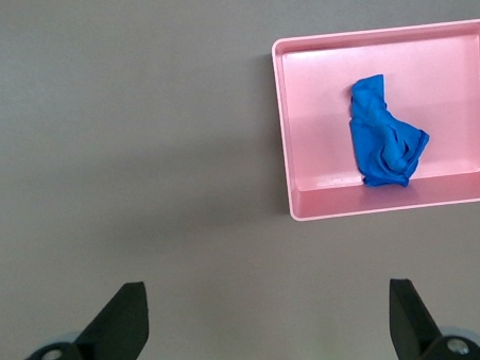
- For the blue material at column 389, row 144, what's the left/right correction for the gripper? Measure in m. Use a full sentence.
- Measured left/right from the fingertips, the blue material at column 389, row 144 sits 0.143 meters right.
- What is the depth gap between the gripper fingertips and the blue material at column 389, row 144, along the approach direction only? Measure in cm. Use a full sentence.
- Projected onto the approach axis, the distance from the fingertips to the blue material at column 389, row 144 comes to 40.1 centimeters.
